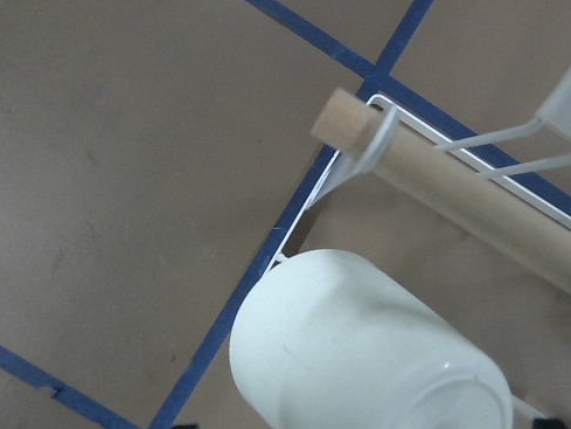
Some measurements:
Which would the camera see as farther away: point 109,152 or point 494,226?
point 109,152
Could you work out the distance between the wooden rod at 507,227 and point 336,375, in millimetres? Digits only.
63
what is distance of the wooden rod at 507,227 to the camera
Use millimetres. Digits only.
135
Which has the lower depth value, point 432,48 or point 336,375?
point 336,375
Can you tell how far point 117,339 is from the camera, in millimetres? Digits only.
295
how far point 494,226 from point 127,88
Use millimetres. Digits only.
230
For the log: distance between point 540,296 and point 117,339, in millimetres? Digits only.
237
